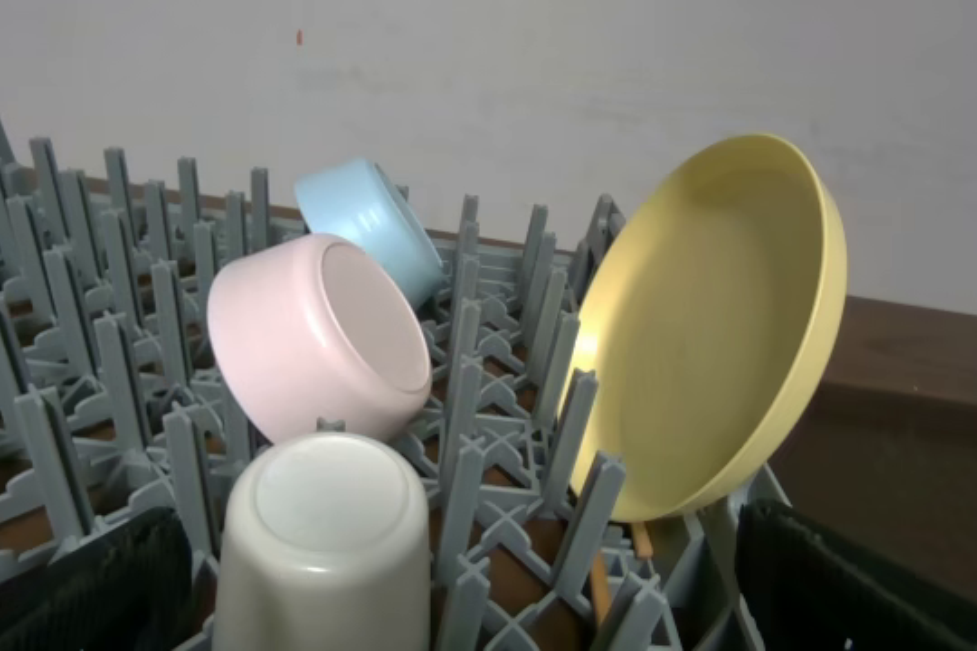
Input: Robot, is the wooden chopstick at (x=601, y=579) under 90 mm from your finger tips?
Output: no
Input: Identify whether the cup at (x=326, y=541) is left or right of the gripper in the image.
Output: left
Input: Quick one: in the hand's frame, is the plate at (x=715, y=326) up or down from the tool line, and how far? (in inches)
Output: down: 1.8
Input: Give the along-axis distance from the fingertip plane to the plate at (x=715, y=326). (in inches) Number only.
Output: 6.7
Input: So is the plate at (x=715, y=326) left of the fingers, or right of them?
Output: right
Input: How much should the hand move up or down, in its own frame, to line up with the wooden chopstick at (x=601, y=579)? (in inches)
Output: down: 5.7
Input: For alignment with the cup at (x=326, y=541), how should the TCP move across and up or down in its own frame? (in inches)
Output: left: 1.3; down: 1.9
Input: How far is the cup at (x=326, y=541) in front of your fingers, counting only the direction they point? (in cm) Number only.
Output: 4.5
